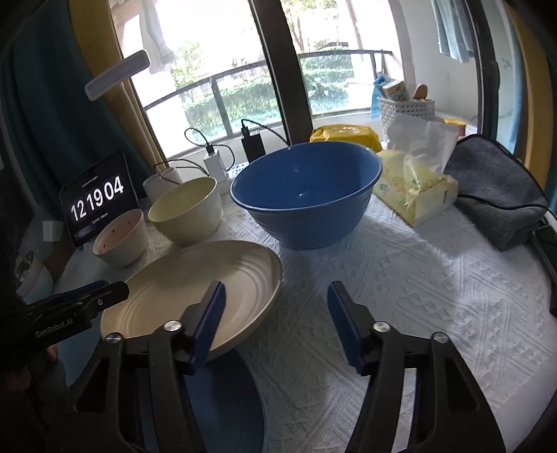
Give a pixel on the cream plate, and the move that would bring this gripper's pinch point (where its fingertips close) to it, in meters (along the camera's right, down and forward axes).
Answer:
(195, 296), offset (-0.092, 0.042, 0.093)

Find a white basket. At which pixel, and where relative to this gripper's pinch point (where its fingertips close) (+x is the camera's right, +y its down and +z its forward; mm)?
[407, 111], offset (239, -248, 165)

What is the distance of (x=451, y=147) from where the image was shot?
0.179m

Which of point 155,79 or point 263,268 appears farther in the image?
point 155,79

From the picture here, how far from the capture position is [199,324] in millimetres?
77

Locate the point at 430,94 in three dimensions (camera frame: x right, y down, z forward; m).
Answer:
(1.556, -1.337, 1.418)

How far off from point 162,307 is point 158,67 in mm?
2097

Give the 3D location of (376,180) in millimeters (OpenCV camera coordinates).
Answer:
(87, -41, 169)

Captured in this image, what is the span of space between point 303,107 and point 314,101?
1.545 meters

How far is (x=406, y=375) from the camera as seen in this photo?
0.361ft

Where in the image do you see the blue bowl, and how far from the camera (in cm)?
(306, 191), 30.1 cm

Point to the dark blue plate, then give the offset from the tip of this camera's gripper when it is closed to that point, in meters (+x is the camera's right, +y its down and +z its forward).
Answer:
(223, 394), offset (-0.043, 0.096, 0.000)

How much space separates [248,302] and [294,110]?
18.83 inches

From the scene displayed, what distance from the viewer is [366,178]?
8.86 inches

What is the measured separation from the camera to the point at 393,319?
151 millimetres

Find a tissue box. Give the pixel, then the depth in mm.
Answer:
(414, 187), 205 mm

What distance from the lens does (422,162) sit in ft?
0.705

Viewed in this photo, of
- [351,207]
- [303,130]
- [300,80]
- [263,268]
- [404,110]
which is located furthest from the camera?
[303,130]

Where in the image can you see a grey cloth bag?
(498, 194)

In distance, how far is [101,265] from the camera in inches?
12.78

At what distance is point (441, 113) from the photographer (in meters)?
1.441

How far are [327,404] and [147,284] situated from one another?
9.15 inches

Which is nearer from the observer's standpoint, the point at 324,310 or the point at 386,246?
the point at 324,310
